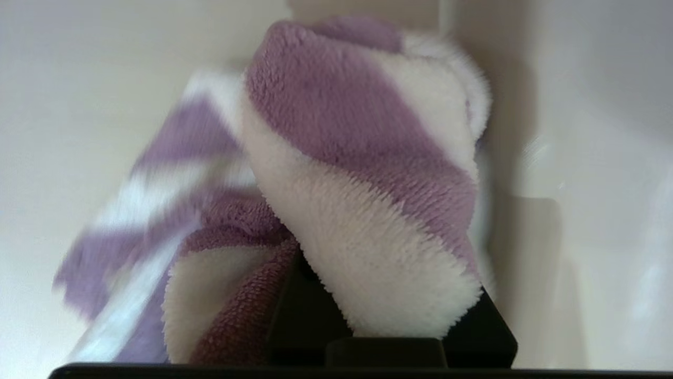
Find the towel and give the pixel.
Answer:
[368,185]

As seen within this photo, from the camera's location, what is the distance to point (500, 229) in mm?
209

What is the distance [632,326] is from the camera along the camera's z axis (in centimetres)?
23.6

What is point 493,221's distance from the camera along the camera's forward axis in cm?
20.7
